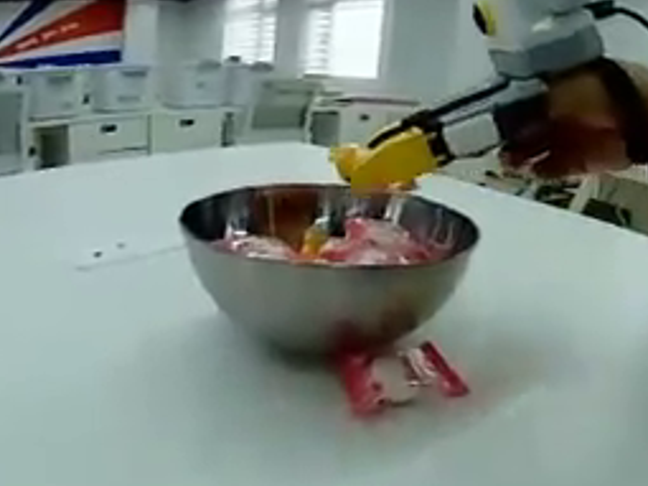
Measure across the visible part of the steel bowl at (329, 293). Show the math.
Real size ≈ 15.8 cm
Edges: (194, 270), (466, 270)
Size in pixels = 466 - 194 = 272 px
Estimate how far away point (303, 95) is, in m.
2.788
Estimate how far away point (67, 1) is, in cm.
549.6
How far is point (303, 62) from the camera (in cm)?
575.8
